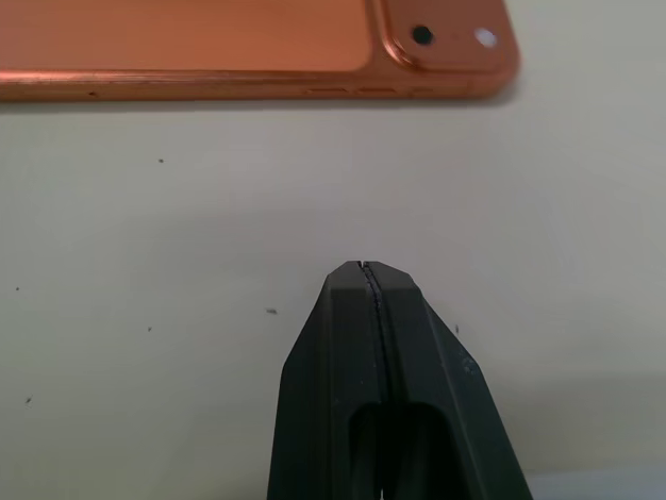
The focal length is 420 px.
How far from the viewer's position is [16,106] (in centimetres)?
10.2

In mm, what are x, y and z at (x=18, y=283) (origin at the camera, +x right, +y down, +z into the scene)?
(-71, 8, 93)

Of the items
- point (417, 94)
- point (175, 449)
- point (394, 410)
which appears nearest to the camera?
point (394, 410)

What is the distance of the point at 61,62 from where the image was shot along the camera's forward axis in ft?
0.331

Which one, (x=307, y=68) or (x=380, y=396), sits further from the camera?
(x=307, y=68)

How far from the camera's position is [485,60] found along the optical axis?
0.124 metres

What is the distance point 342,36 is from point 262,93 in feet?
0.093

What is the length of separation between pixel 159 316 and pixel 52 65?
2.65 inches

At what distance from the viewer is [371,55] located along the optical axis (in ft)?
0.389

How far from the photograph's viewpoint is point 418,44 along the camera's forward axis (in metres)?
0.120

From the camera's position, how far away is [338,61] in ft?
0.381

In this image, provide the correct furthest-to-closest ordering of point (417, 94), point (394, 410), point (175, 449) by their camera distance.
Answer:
point (417, 94) > point (175, 449) > point (394, 410)

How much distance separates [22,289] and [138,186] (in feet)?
0.114

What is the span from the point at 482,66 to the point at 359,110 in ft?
0.127

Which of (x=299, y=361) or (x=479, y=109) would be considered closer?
(x=299, y=361)

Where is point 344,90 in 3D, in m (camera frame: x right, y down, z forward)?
(0.003, -0.045, 0.119)

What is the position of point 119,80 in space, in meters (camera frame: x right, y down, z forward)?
(-0.054, -0.043, 0.103)

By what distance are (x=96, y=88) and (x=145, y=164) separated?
22 mm

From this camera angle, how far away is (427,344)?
6.7 cm

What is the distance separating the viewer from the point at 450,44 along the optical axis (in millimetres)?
122

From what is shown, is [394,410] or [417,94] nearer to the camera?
[394,410]

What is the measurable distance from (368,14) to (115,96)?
74mm

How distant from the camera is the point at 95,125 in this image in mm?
105
